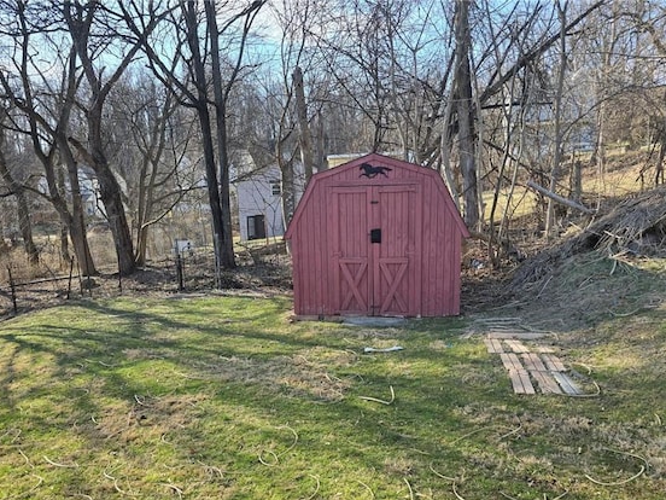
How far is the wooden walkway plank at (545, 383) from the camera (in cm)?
473.8
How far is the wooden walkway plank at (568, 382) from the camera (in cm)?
465.6
